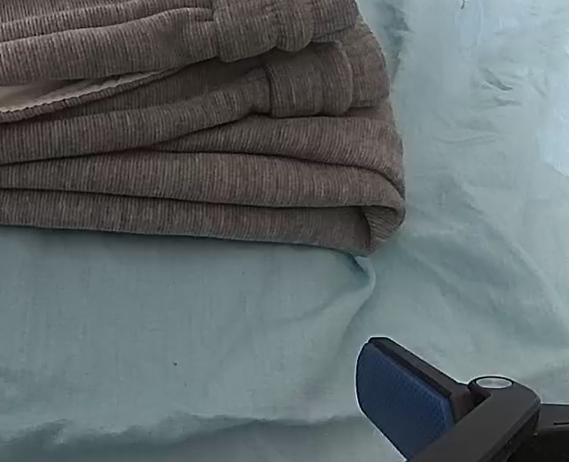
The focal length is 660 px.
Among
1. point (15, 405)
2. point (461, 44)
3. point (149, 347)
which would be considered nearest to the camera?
point (15, 405)

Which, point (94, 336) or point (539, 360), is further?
point (539, 360)

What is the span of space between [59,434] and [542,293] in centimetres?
19.1

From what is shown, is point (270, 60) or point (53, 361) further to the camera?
point (270, 60)

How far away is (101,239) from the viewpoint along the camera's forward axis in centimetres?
22.7

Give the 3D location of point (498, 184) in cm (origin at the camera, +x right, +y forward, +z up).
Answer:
(9.6, 28.3, 1.9)

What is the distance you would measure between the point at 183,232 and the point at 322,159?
0.186 feet

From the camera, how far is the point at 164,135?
22.1cm

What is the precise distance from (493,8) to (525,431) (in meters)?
0.35

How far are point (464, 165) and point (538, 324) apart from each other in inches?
3.05

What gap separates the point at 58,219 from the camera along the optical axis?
216mm

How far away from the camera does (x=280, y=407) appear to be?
0.20 meters

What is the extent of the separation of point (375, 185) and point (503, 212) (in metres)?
0.07

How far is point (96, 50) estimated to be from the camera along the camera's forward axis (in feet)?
0.65

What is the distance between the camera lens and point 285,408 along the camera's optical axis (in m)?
0.20

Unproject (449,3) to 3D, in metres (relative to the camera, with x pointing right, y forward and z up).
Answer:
(0.098, 0.354, 0.126)

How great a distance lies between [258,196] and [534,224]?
0.13m

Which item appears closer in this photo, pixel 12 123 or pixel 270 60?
pixel 12 123

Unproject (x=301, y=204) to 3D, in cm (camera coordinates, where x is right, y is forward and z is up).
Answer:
(0.6, 23.5, 0.9)

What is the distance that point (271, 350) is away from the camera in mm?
218

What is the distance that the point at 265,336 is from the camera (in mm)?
222

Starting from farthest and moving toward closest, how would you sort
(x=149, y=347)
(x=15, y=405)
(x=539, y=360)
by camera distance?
(x=539, y=360) → (x=149, y=347) → (x=15, y=405)

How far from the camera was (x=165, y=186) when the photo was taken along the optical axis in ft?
0.72
